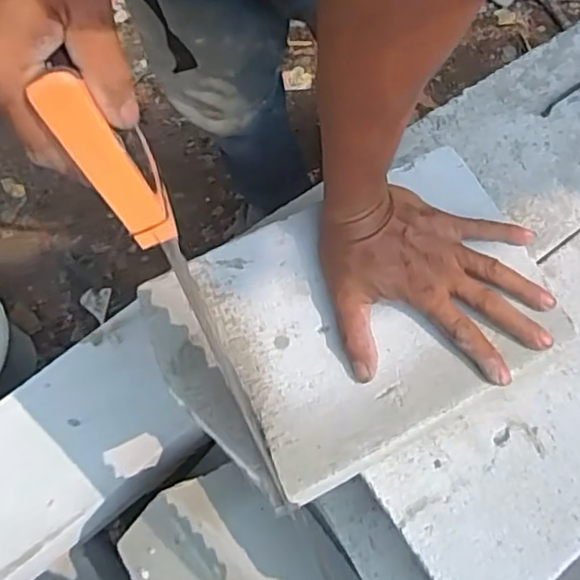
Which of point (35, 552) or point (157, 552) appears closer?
point (157, 552)

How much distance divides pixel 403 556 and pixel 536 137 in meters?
0.44

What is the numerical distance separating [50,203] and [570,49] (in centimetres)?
111.5

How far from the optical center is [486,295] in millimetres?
458

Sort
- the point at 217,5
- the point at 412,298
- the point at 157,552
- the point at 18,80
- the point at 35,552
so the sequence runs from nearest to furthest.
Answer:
the point at 18,80
the point at 412,298
the point at 217,5
the point at 157,552
the point at 35,552

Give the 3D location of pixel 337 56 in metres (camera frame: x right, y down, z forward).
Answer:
(0.026, -0.130, 0.328)

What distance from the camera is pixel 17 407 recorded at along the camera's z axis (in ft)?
3.00

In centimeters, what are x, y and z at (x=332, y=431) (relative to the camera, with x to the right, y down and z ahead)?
(3.4, 9.8, 46.7)

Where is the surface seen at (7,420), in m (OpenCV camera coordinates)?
(-0.361, 0.160, 0.911)

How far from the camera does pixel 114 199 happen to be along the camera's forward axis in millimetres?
332

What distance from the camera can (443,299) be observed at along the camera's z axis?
0.46 metres

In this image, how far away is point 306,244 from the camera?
512 millimetres

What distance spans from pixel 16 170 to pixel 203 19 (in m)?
0.99

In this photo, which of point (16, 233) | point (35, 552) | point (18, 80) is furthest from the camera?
point (16, 233)

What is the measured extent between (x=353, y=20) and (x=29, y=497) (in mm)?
782

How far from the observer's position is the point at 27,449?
0.90m

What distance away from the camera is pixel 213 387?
0.48 meters

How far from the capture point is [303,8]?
22.68 inches

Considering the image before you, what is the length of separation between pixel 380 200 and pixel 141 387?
556 millimetres

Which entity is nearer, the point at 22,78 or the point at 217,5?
the point at 22,78

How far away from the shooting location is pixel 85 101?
29.0 cm

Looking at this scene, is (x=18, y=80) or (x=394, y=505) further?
(x=394, y=505)

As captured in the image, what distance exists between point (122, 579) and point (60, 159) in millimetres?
869
